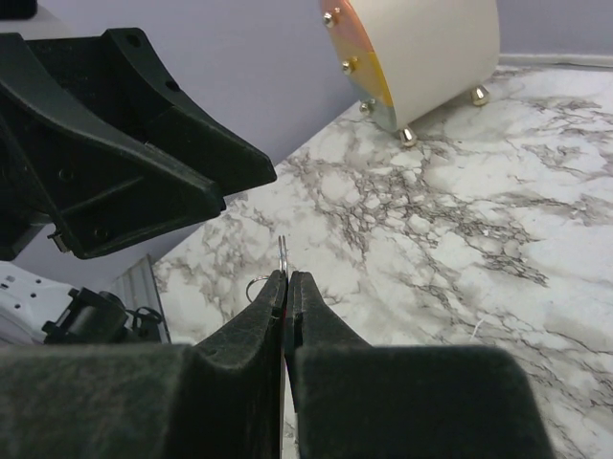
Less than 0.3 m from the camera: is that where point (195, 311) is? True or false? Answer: False.
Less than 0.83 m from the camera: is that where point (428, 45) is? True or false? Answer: True.
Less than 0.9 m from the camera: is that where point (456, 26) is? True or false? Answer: True.
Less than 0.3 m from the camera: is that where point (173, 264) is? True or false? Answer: False.
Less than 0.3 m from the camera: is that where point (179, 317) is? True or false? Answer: False.
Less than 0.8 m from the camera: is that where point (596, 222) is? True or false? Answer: True.
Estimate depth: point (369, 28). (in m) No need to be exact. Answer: 0.46 m, roughly.
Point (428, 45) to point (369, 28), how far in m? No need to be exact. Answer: Straight line: 0.08 m.
